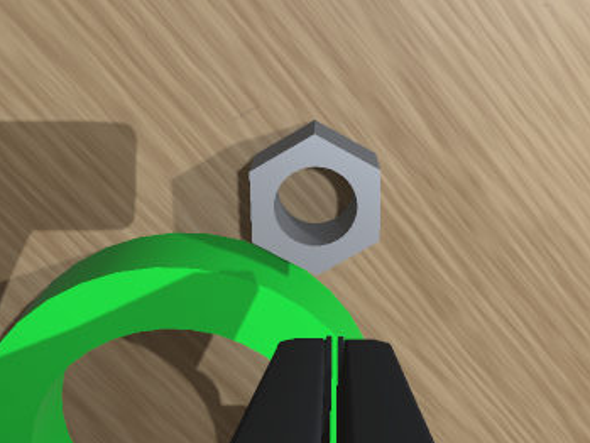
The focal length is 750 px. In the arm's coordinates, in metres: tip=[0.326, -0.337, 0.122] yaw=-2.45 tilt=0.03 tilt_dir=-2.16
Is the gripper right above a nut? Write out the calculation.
Nut: pixel (305, 235)
Going straight down, the gripper lands at: (326, 154)
Error right in the image ~ -0.005 m
Error up in the image ~ -0.019 m
Image right, in the arm's axes = (cos(yaw), sin(yaw)) = (cos(-2.45), sin(-2.45)) = (-0.770, -0.638)
Image up, in the arm's axes = (-sin(yaw), cos(yaw)) = (0.638, -0.770)
Move = error right * image right + error up * image up = -0.005 * (-0.770, -0.638) + (-0.019) * (0.638, -0.770) = (-0.008, 0.018) m
Target = tip + move = (0.326, -0.337) + (-0.008, 0.018) = (0.318, -0.319) m
Distance to move = sqrt((-0.008)**2 + 0.018**2) = 0.01970 m
Lined up (within 0.02 m)? 0.01970 < 0.02, so yes
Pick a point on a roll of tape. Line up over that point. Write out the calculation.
Roll of tape: pixel (122, 303)
Going straight down, the gripper lands at: (326, 154)
Error right in the image ~ -0.049 m
Error up in the image ~ -0.033 m
Image right, in the arm's axes = (cos(yaw), sin(yaw)) = (cos(-2.45), sin(-2.45)) = (-0.770, -0.638)
Image up, in the arm's axes = (-sin(yaw), cos(yaw)) = (0.638, -0.770)
Move = error right * image right + error up * image up = -0.049 * (-0.770, -0.638) + (-0.033) * (0.638, -0.770) = (0.017, 0.057) m
Target = tip + move = (0.326, -0.337) + (0.017, 0.057) = (0.343, -0.280) m
Distance to move = sqrt(0.017**2 + 0.057**2) = 0.059 m
Lined up to begin with (within 0.02 m)? 0.059 >= 0.02, so no
